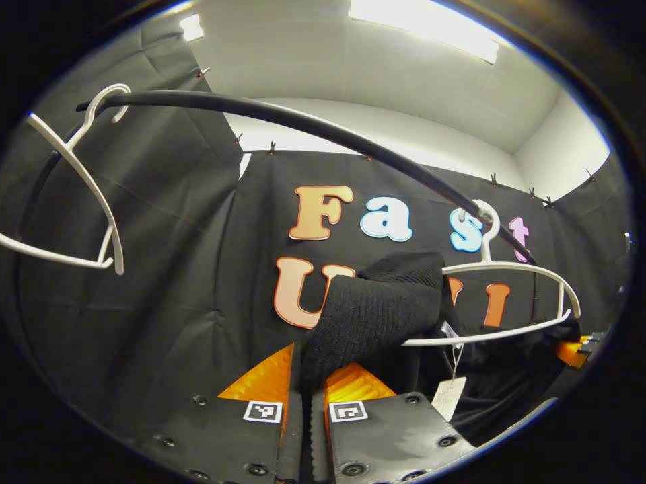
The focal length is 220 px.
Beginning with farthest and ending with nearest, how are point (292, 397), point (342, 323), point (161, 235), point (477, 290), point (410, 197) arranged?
point (410, 197) → point (477, 290) → point (161, 235) → point (342, 323) → point (292, 397)

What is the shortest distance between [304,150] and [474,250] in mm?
1088

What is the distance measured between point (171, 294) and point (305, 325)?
525 millimetres

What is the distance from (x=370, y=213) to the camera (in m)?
0.892

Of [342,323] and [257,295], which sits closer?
[342,323]

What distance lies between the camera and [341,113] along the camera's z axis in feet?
5.887

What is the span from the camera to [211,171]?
84.3cm

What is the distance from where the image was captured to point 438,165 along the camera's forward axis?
1.157m

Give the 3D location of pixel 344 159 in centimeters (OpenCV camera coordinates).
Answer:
(11.8, -49.3, 105.8)

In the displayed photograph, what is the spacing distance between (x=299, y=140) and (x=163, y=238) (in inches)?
39.85

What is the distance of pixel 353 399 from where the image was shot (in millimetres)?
71

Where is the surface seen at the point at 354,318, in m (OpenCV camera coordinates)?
(0.017, 0.046, 0.108)

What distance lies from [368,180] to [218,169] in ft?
2.382

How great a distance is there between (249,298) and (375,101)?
2.468 metres

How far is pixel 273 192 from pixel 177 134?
1.822 ft

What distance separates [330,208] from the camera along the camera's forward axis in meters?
0.927

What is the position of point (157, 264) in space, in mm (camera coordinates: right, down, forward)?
(-552, 86, 563)

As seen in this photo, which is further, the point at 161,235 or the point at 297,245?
the point at 297,245

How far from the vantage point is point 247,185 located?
40.79 inches

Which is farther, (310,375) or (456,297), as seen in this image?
(456,297)

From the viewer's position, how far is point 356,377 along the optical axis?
90 millimetres

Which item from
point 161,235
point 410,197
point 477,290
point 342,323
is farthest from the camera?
point 410,197

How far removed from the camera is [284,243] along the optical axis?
0.893m
